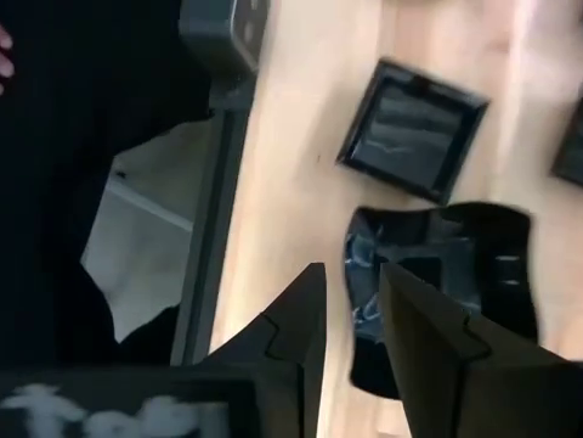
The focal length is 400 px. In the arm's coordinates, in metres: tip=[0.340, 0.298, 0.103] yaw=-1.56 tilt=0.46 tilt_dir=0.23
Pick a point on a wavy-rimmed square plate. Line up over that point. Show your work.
Wavy-rimmed square plate: at (459, 275)
Spot straight below the gripper: (365, 272)
Offset right in the image: about 0.048 m
Offset up in the image: about -0.002 m
Image right, in the arm's axes = (cos(yaw), sin(yaw)) = (cos(-1.56), sin(-1.56)) = (0.011, -1.000)
Image up, in the arm's axes = (-sin(yaw), cos(yaw)) = (1.000, 0.011)
Move = offset right * image right + offset up * image up = 0.048 * (0.011, -1.000) + (-0.002) * (1.000, 0.011) = (-0.001, -0.048) m
New position = tip + move = (0.340, 0.298) + (-0.001, -0.048) = (0.339, 0.250) m
Distance to move = sqrt((-0.001)^2 + (-0.048)^2) = 0.048 m
Lined up before moving (within 0.02 m)? 0.048 >= 0.02, so no
